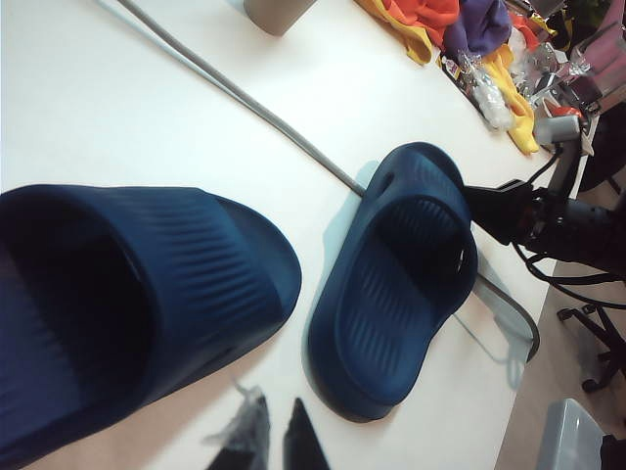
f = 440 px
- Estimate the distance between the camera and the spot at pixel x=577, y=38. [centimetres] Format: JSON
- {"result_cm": 144.8}
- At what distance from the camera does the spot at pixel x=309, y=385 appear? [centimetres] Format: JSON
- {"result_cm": 29.4}
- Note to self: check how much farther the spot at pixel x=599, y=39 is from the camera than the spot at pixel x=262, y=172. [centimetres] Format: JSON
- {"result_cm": 60.1}
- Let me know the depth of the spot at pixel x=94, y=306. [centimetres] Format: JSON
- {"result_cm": 21.5}
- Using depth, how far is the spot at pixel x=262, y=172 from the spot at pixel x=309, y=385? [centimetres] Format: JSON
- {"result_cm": 17.0}
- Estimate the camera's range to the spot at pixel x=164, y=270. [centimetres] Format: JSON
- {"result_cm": 18.2}
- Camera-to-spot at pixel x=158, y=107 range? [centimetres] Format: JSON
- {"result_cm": 32.6}
